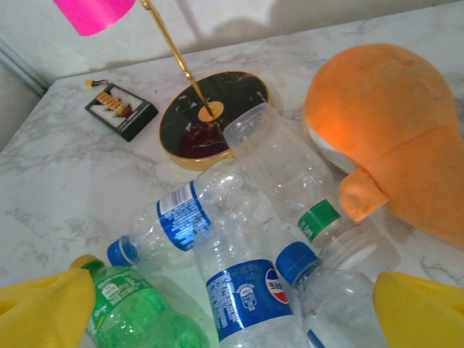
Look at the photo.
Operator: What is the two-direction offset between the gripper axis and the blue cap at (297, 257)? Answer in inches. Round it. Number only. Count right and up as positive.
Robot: [2, -3]
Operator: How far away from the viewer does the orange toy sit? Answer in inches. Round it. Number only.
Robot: 8
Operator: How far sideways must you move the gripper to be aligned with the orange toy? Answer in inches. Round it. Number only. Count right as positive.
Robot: 4
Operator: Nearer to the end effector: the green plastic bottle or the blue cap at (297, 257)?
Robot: blue cap
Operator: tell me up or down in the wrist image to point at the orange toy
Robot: up
